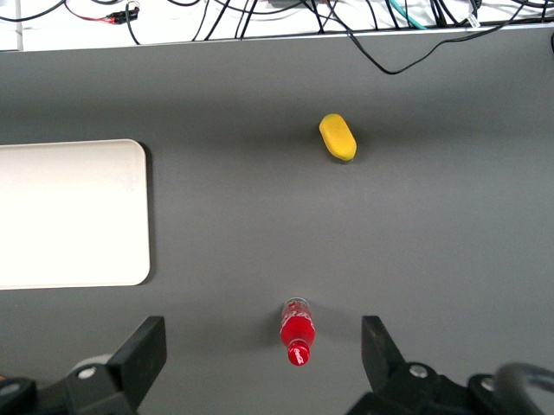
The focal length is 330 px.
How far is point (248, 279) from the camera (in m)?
0.61
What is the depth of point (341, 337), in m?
0.60
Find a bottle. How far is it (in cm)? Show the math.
Pixel: (297, 326)
Endpoints: (280, 331), (314, 331)
Apparent size = 314 - 280 = 34 px
True size: about 4.9 cm
Depth = focal length * true size / apparent size = 330 * 4.9 / 34 = 47.6 cm
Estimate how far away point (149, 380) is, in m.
0.12
